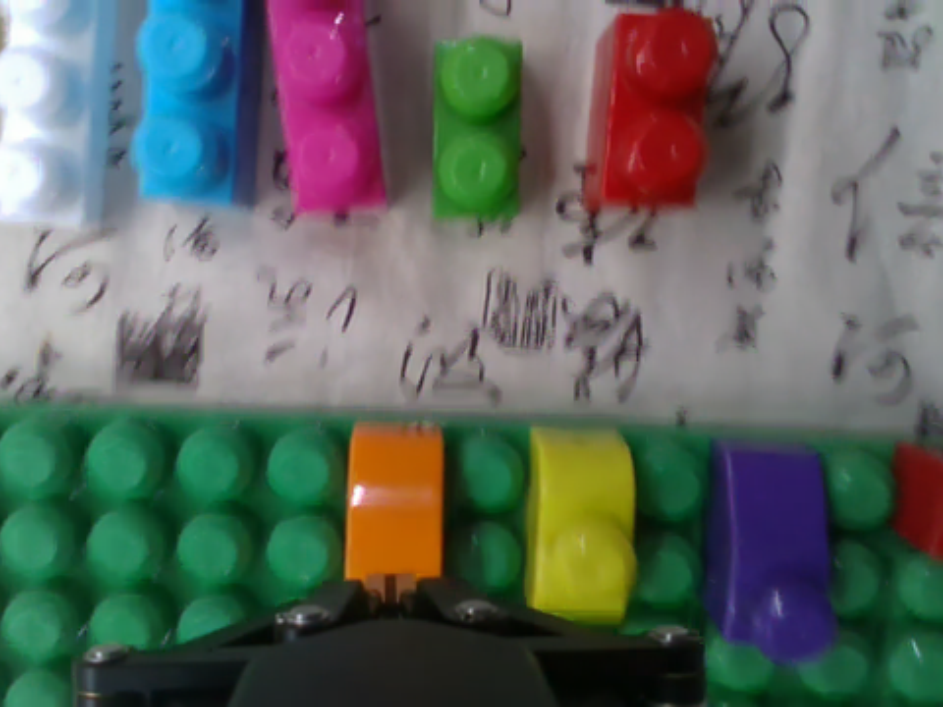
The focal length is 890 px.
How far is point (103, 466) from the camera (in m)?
0.307
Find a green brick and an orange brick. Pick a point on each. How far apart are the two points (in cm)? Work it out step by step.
Green brick: pixel (474, 120), depth ≈ 30.2 cm
Orange brick: pixel (395, 499), depth ≈ 29.5 cm
Difference across the image ≈ 13.1 cm
Depth difference = 30.2 − 29.5 = 0.7 cm
Straight-line distance = √(difference across the image² + depth difference²) = √(13.1² + 0.7²) = 13.1 cm
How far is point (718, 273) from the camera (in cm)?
33.3
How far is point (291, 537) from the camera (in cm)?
31.2
